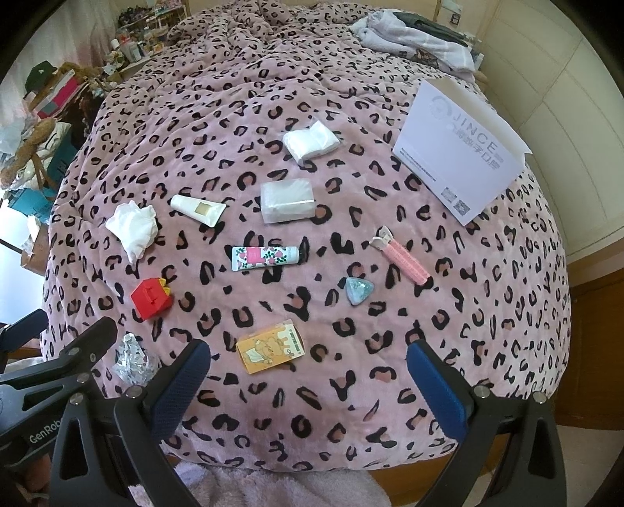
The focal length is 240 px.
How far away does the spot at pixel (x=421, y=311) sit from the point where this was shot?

Approximately 341 millimeters.

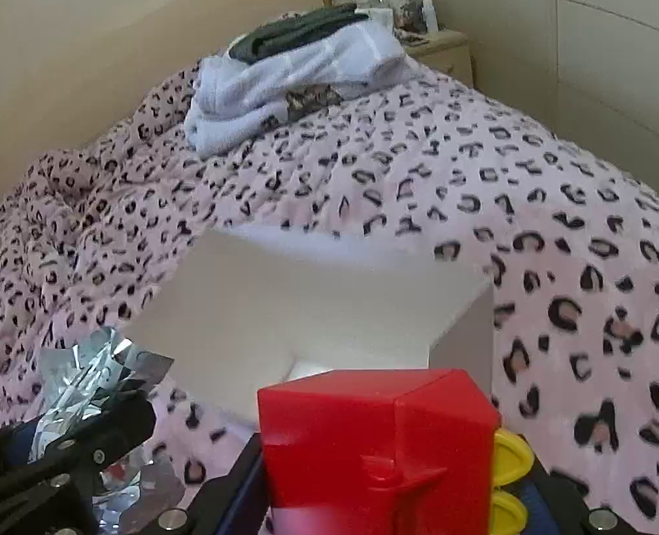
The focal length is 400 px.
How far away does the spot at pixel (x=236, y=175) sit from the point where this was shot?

Approximately 740 millimeters.

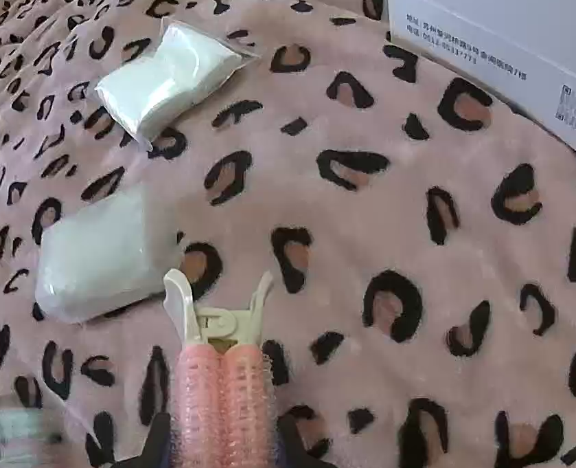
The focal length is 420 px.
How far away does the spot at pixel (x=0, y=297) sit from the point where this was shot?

Approximately 268 millimeters.

